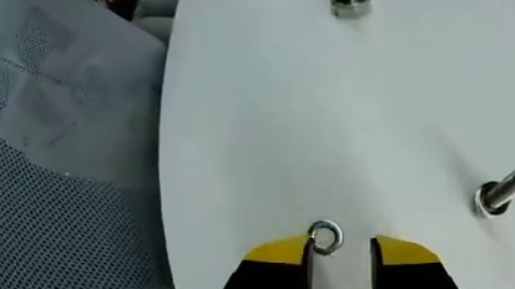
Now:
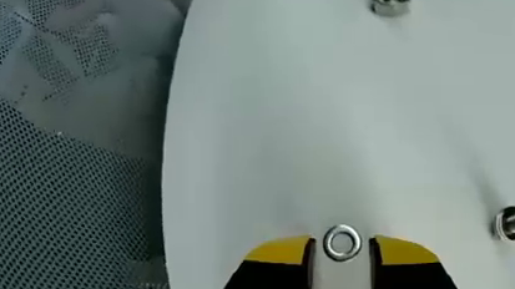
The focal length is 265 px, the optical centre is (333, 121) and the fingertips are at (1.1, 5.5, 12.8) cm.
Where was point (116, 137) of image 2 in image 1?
[119, 173]
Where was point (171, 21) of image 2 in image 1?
[155, 55]
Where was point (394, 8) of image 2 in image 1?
[355, 9]
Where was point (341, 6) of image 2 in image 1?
[306, 16]
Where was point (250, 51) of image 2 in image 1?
[227, 71]
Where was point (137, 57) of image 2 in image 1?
[128, 93]
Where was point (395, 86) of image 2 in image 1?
[363, 83]
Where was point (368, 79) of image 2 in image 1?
[336, 80]
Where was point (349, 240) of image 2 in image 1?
[331, 233]
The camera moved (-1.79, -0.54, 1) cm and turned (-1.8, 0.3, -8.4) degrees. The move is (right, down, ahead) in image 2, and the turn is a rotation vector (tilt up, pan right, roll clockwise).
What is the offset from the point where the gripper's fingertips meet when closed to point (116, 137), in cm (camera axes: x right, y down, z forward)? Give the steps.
Same point in image 1: (119, 173)
Lens distortion: too large to triangulate
Estimated depth ≈ 15.3 cm
Right of the camera ≈ -16.9 cm
Down from the camera ≈ 1.2 cm
Offset = (right, down, depth) − fingertips = (-16.9, 1.2, 15.3) − (1.1, 5.5, 12.8) = (-18.0, -4.3, 2.5) cm
Between the fingers? no
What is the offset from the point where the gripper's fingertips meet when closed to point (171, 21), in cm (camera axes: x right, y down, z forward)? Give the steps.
Same point in image 1: (155, 55)
Lens distortion: too large to triangulate
Estimated depth ≈ 23.1 cm
Right of the camera ≈ -17.5 cm
Down from the camera ≈ -10.8 cm
Offset = (right, down, depth) − fingertips = (-17.5, -10.8, 23.1) − (1.1, 5.5, 12.8) = (-18.6, -16.3, 10.3) cm
Between the fingers? no
